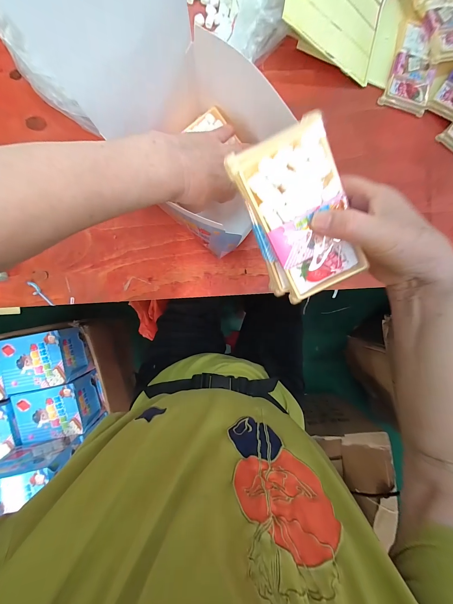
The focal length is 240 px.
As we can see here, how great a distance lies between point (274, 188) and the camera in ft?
0.662

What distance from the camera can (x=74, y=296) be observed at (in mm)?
392

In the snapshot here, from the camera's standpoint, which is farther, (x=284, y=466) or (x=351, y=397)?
(x=351, y=397)

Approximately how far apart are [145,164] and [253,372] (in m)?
0.364

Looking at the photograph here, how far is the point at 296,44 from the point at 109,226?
0.423m

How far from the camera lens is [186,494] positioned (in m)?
0.193

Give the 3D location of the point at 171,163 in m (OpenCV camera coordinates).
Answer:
(-0.048, -0.122, 0.215)

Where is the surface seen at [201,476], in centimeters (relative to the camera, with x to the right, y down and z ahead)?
(-2.2, 15.2, 21.2)

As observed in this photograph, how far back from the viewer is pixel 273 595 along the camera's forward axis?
0.147 m

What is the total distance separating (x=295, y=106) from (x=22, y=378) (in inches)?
34.01

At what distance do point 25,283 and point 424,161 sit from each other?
2.270ft

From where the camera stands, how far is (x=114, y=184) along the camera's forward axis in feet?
0.628

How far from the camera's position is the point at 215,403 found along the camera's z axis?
335mm

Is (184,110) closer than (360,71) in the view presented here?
Yes

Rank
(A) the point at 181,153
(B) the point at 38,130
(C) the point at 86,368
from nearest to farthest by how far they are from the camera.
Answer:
(A) the point at 181,153 → (B) the point at 38,130 → (C) the point at 86,368

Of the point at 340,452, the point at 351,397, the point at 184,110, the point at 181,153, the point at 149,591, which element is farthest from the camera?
the point at 340,452

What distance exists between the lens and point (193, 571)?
14.8cm

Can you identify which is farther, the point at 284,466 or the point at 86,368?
the point at 86,368

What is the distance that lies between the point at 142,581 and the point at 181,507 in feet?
0.148

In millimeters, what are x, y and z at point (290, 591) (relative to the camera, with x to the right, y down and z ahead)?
(41, 183, 154)

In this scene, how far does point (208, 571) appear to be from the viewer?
0.487 ft

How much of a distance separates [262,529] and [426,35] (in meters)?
0.697

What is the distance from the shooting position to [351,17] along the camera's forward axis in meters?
0.375
